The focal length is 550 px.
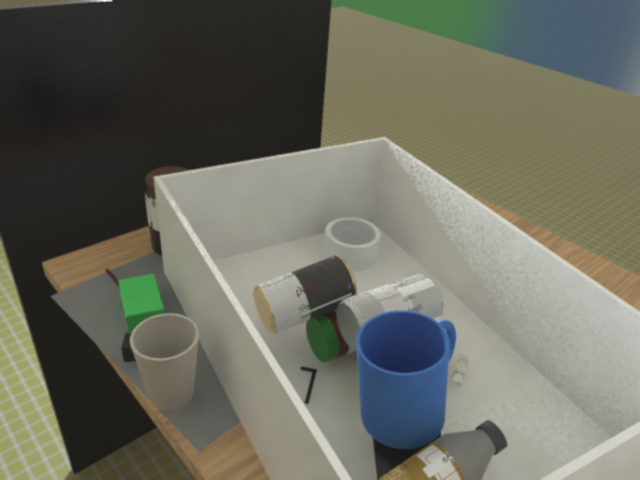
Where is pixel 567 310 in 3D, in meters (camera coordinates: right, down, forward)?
(0.307, 0.088, 0.689)

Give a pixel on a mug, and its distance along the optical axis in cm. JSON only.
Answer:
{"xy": [404, 396], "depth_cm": 51.1}

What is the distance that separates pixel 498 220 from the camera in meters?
0.76

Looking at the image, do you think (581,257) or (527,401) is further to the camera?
(581,257)

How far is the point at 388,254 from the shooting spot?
961mm

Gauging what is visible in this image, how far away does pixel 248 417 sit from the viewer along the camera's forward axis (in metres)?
0.62

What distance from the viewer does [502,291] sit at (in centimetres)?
78.2

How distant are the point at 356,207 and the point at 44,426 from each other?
1.19 meters

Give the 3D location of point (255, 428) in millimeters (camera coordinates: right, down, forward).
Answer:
(-70, 206, 606)

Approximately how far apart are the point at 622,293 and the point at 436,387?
1.851 feet

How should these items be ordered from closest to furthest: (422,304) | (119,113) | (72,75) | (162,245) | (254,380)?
1. (254,380)
2. (422,304)
3. (162,245)
4. (72,75)
5. (119,113)

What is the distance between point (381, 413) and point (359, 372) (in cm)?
4.4

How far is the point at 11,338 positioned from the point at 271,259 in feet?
4.49

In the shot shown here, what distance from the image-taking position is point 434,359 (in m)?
0.57

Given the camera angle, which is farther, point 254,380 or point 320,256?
point 320,256

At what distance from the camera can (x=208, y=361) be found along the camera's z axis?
734mm

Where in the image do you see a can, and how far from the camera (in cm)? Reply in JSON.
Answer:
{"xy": [386, 300], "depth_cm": 66.6}

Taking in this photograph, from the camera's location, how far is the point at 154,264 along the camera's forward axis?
0.90m

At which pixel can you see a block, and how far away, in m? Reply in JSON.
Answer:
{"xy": [140, 299], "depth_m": 0.779}

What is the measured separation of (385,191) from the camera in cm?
98.5
